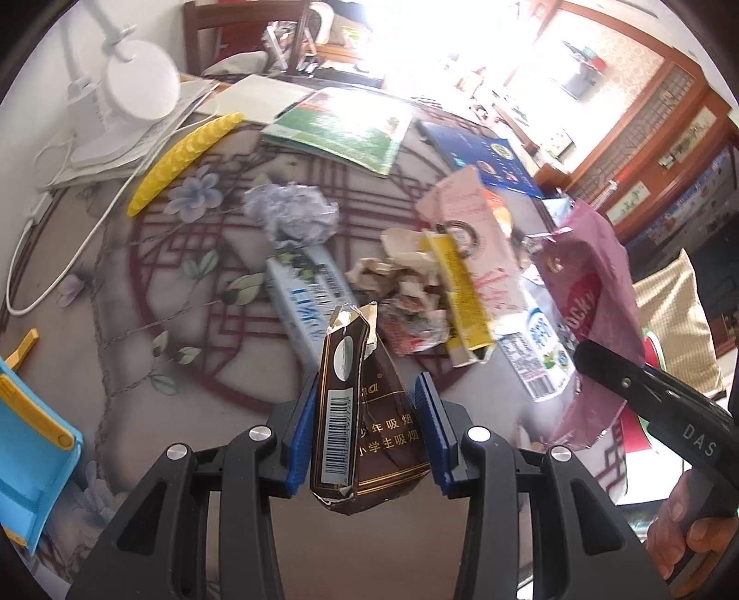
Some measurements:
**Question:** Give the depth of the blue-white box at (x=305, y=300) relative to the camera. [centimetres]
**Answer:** about 19.5 cm

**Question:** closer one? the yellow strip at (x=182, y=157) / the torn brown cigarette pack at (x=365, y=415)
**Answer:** the torn brown cigarette pack

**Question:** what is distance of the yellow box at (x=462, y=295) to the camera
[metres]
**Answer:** about 0.219 m

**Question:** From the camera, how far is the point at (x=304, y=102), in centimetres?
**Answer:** about 37.1 cm

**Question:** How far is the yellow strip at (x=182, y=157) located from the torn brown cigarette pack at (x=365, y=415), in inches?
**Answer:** about 13.1 in

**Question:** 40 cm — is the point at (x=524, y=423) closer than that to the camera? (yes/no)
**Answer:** yes

